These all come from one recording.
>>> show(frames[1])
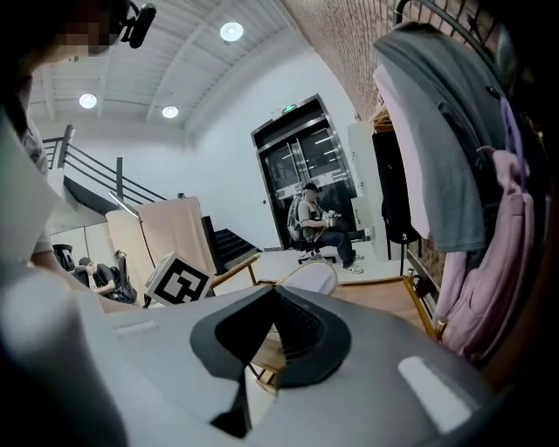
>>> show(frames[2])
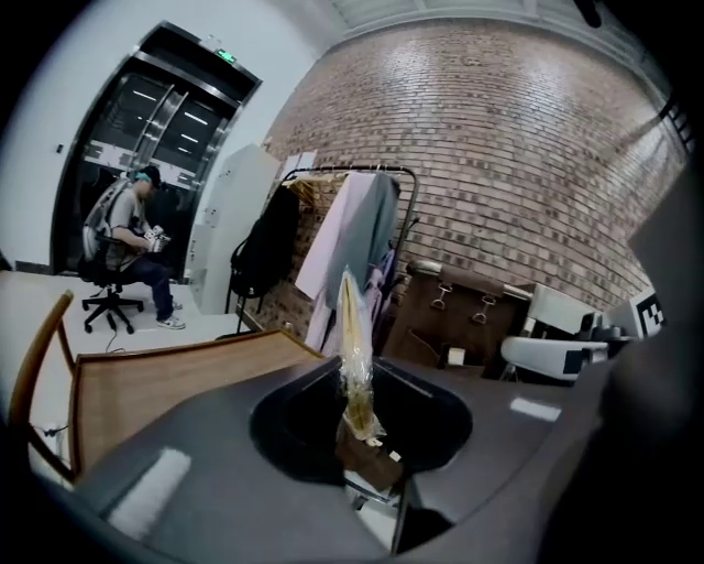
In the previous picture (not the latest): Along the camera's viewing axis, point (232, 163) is 350 cm out.
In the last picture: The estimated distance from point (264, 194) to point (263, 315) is 127 cm.
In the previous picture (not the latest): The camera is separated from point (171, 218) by 220 cm.
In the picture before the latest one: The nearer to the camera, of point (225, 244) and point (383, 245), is point (383, 245).
